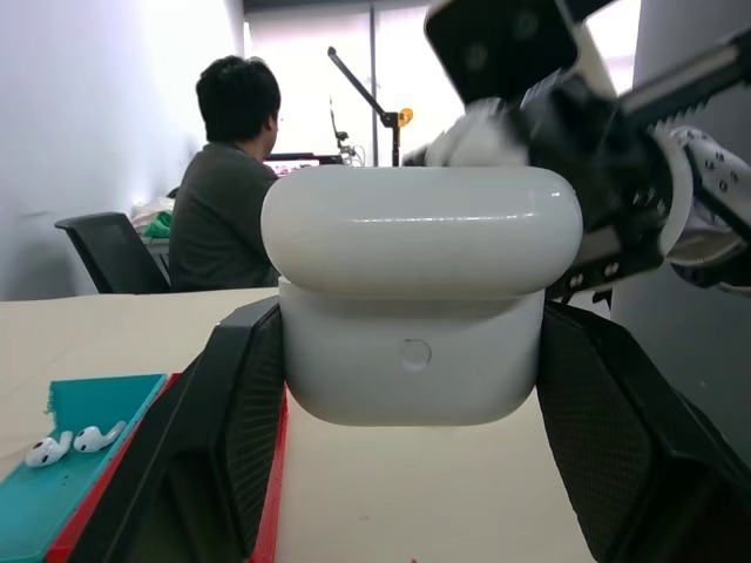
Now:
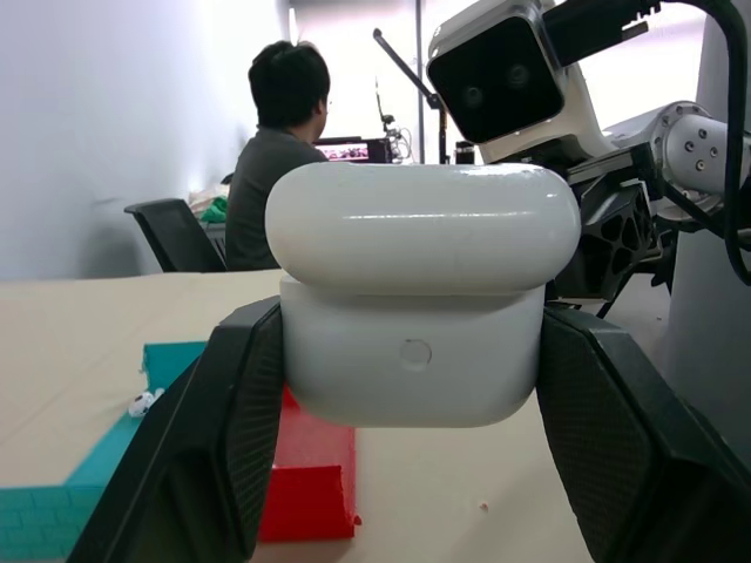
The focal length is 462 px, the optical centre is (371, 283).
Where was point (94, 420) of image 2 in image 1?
out of view
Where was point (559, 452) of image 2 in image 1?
on the gripper
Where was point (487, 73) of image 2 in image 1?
moved
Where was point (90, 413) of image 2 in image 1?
out of view
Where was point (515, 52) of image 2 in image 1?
moved
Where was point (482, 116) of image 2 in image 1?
moved
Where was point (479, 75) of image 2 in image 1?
moved
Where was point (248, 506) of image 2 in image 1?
on the gripper
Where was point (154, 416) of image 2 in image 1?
on the gripper
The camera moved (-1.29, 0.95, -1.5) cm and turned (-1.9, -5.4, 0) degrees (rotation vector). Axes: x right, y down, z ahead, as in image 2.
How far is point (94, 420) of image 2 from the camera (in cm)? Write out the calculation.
In image 1: out of view, so can't triangulate
Depth ≈ 31.7 cm
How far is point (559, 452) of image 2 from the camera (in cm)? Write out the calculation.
In image 1: it moves with the camera, so can't triangulate
Depth ≈ 8.3 cm
